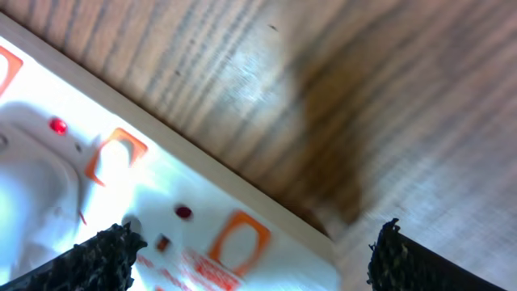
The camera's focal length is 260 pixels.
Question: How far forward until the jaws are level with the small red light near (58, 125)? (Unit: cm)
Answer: about 1.5 cm

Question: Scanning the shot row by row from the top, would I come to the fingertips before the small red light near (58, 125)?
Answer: no

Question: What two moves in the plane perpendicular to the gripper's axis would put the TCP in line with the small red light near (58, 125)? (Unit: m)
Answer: left by 0.071 m / up by 0.039 m

